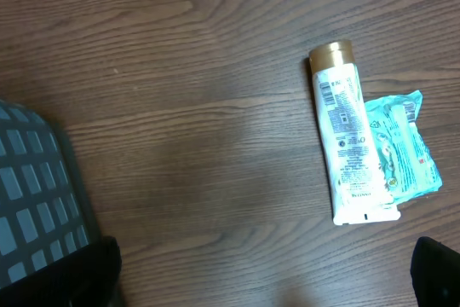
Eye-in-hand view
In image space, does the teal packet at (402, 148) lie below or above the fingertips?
above

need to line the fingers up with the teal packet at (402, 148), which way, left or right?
right

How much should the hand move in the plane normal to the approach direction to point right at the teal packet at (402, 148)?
right by 16.3cm, down by 6.2cm

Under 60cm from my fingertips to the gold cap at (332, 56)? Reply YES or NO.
YES

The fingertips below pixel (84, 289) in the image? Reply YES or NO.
NO

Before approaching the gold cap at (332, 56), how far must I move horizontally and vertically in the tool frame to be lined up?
right by 7.6cm, up by 3.6cm

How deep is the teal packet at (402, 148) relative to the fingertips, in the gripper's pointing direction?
21.8cm

